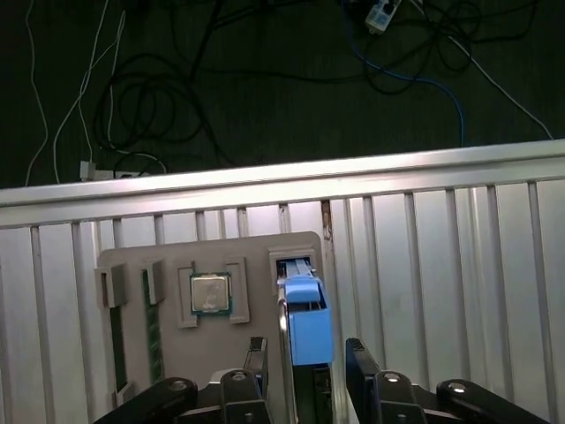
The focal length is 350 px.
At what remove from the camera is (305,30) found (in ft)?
3.819

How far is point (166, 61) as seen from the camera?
117.0cm

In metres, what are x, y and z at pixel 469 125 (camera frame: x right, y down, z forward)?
(0.628, -0.305, 1.164)

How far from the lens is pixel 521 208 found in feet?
1.087

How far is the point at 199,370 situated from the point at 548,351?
0.332 meters

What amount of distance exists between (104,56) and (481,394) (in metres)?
1.400

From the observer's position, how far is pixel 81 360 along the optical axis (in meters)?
0.328

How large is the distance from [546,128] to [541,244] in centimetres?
109.9

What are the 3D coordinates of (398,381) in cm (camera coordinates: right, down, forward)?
(3.5, 5.0, 10.6)

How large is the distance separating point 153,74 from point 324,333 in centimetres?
122.4

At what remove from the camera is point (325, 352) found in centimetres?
17.1

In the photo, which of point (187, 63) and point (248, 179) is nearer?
point (248, 179)

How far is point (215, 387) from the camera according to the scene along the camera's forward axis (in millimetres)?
105

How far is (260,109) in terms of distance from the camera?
116.5 centimetres

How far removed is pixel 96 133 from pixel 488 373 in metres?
1.260

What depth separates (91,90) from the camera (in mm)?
1178

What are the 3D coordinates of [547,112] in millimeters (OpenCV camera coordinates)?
(895, -351, 1165)

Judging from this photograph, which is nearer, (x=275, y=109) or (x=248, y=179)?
(x=248, y=179)

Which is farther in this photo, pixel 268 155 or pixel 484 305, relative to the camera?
pixel 268 155

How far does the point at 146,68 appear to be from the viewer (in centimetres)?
117.2

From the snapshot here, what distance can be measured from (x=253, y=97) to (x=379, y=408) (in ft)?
3.836
